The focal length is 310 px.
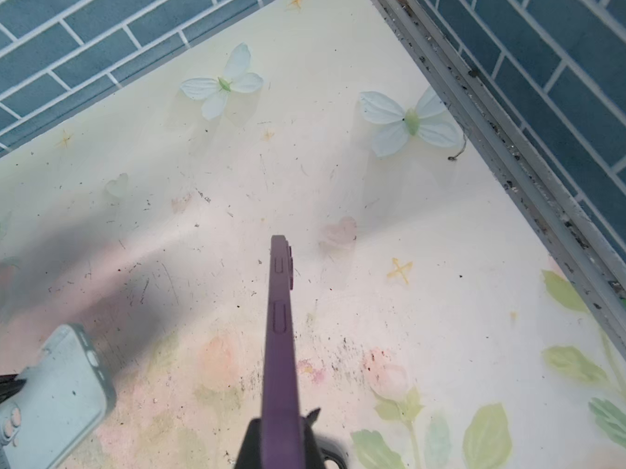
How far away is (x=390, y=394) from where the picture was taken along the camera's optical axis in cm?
27.8

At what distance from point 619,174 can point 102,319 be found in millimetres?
525

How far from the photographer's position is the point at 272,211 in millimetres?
350

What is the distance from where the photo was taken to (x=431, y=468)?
0.26m

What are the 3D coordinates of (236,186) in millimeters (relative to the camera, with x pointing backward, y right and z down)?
(-367, -91, -52)

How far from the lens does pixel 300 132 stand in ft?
1.24

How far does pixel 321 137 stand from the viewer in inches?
14.69

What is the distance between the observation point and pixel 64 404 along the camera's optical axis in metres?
0.20

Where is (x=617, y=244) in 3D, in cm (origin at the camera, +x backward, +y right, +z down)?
(-33.1, 28.1, 1.0)

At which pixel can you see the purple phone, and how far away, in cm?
(278, 349), 8.1 cm

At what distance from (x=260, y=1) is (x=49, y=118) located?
14.21 inches

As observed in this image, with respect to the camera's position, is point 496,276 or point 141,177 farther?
point 141,177

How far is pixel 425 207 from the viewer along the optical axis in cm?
33.0

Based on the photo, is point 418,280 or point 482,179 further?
point 482,179

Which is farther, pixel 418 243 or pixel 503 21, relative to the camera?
pixel 503 21

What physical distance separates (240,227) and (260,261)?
0.150 ft

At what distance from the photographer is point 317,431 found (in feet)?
0.90

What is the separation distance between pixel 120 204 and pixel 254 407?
28.9cm
